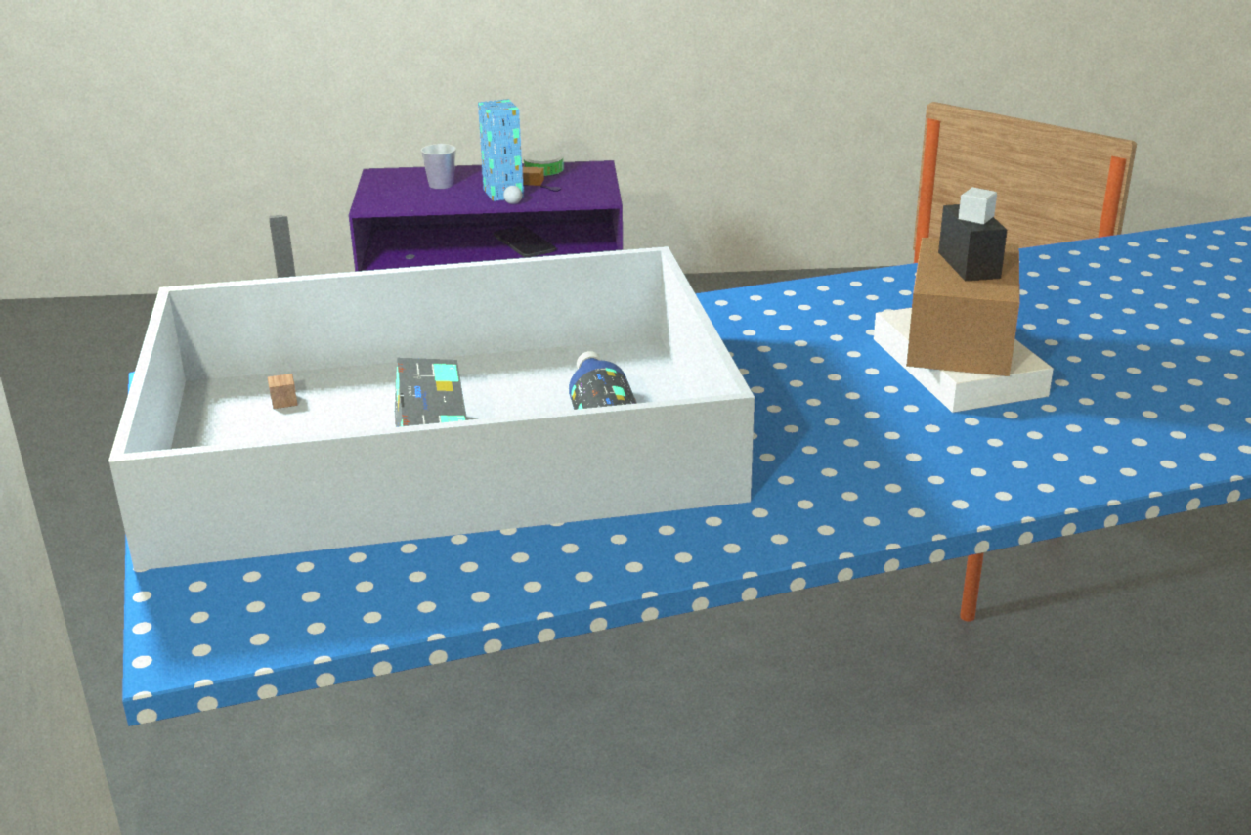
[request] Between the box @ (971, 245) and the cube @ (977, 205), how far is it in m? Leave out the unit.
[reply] 0.05
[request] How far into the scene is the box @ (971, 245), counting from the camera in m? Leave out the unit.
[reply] 1.50
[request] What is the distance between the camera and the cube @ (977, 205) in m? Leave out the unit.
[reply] 1.51
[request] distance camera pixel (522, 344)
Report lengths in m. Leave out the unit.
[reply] 1.67
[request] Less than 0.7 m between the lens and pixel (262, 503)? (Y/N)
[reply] N.
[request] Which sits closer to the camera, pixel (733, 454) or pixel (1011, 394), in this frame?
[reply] pixel (733, 454)
